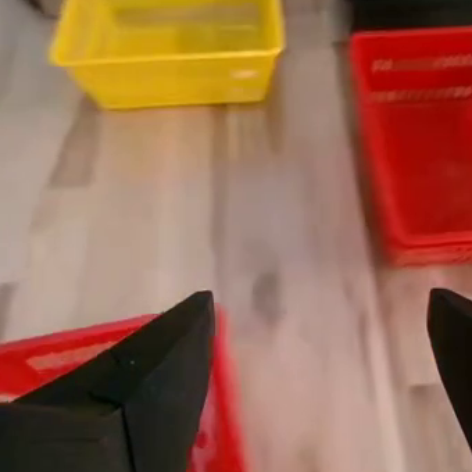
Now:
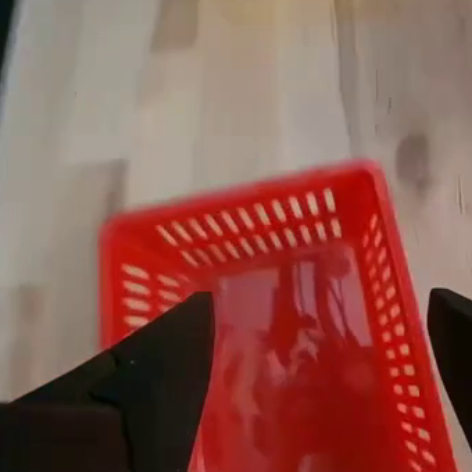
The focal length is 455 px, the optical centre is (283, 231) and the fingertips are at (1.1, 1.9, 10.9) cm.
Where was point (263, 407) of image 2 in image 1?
out of view
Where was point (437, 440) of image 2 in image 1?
out of view
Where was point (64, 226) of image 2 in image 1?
out of view
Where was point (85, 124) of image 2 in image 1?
out of view
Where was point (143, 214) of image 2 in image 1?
[20, 343]
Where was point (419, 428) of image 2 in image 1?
out of view
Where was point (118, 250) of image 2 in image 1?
out of view
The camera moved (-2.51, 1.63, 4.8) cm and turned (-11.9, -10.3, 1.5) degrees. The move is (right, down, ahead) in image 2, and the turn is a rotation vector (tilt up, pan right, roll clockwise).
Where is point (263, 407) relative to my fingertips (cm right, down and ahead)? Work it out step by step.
Same point in image 1: out of view, so can't triangulate
Depth ≈ 20.4 cm
Right of the camera = (x − centre x) × depth ÷ focal length = (263 − 283) × 20.4 ÷ 455 = -0.9 cm
Down from the camera = (y − centre y) × depth ÷ focal length = (407 − 231) × 20.4 ÷ 455 = 7.9 cm
From the fingertips = (right, down, depth) − fingertips = (-0.9, 7.9, 20.4) − (1.1, 1.9, 10.9) = (-2.0, 6.0, 9.5) cm
If I closed now, would that point be between the fingertips? no
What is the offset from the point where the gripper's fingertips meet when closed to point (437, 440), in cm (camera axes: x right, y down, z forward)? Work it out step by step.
Same point in image 1: out of view, so can't triangulate
Depth ≈ 14.0 cm
Right of the camera = (x − centre x) × depth ÷ focal length = (437 − 283) × 14.0 ÷ 455 = 4.7 cm
Down from the camera = (y − centre y) × depth ÷ focal length = (440 − 231) × 14.0 ÷ 455 = 6.4 cm
From the fingertips = (right, down, depth) − fingertips = (4.7, 6.4, 14.0) − (1.1, 1.9, 10.9) = (3.6, 4.5, 3.1) cm
If I closed now, would that point be between the fingertips? no
